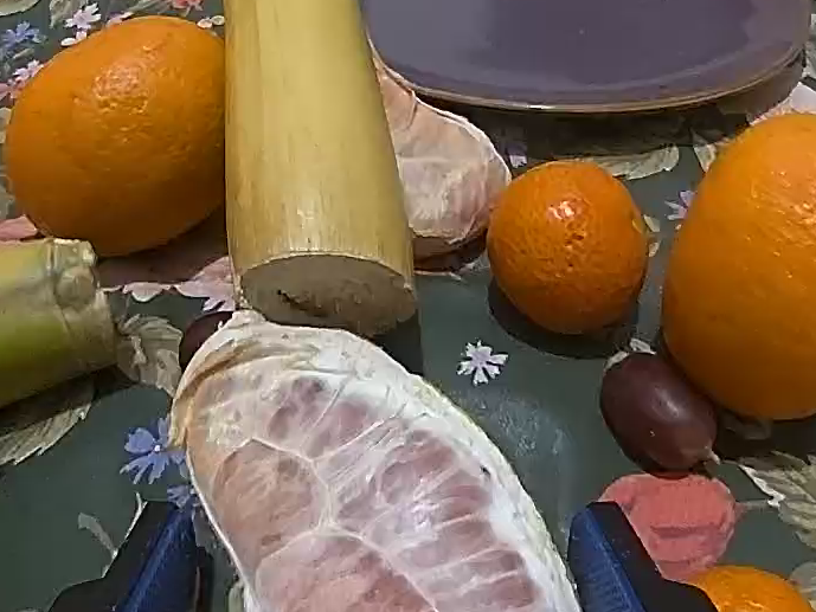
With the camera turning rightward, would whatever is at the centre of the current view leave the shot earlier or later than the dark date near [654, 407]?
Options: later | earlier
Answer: earlier
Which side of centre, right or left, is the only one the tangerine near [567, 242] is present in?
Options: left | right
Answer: right
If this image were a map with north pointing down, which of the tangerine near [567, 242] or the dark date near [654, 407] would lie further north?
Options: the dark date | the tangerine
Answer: the dark date
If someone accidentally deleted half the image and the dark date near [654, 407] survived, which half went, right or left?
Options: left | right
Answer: left
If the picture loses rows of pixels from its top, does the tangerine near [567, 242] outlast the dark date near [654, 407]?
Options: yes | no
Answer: no
